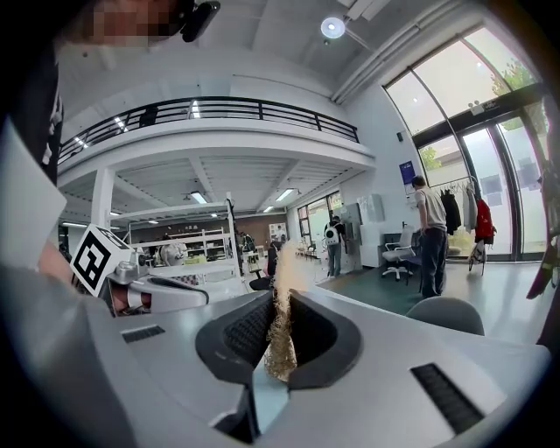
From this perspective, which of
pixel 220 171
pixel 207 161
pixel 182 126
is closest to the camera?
pixel 182 126

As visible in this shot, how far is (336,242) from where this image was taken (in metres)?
3.019

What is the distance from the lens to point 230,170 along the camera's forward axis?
2.685 metres

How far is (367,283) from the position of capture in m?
1.941

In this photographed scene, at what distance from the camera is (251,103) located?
6.680 feet

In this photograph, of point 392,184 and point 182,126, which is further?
point 392,184

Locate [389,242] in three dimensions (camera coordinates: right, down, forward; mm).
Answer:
(2286, 398, 2364)

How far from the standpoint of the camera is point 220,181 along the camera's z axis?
121.58 inches

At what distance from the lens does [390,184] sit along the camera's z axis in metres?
2.419

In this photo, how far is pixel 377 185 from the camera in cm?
274.1

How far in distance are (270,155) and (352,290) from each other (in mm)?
2637

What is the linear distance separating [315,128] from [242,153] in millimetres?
1856

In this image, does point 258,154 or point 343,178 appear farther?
point 343,178

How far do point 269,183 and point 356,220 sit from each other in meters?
2.571

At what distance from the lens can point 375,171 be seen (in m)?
2.732

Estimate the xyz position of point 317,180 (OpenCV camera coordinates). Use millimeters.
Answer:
(1090, -1408, 4055)

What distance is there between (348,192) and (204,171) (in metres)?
3.782
